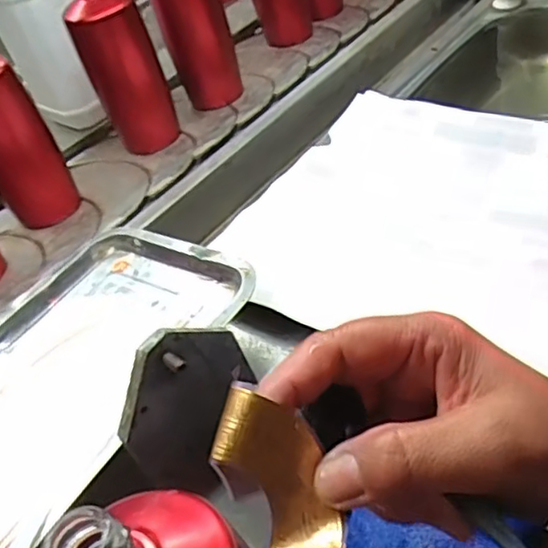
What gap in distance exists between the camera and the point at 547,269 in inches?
19.28

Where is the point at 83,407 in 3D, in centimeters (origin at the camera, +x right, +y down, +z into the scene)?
(-14.3, 10.1, 49.1)

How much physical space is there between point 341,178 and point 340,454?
1.640ft

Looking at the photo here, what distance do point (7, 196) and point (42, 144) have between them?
0.07 metres

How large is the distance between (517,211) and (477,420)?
0.41 meters

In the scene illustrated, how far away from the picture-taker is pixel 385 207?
623 millimetres

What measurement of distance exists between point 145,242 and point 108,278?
4.6 cm

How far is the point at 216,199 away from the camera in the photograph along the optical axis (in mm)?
848

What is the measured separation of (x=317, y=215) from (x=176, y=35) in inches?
13.89

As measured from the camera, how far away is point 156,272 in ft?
1.87

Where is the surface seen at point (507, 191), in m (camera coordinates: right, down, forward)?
(0.219, -0.078, 0.574)

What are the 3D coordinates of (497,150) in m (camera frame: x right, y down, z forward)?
(0.225, -0.125, 0.618)

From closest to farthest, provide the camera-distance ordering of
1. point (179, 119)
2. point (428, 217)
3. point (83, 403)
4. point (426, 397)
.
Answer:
1. point (426, 397)
2. point (83, 403)
3. point (428, 217)
4. point (179, 119)

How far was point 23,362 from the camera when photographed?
1.792 feet

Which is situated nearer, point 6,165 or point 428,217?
point 428,217

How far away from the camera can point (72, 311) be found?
22.36 inches

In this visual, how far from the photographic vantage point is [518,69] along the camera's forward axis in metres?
0.84

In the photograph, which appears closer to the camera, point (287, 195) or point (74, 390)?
point (74, 390)

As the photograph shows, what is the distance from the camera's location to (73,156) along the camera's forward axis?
855 mm

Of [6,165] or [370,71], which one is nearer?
[6,165]

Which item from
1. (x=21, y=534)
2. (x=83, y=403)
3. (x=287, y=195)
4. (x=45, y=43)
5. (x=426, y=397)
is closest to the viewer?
(x=426, y=397)

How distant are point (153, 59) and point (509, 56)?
0.58 m

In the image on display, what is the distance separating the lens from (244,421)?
19.6 centimetres
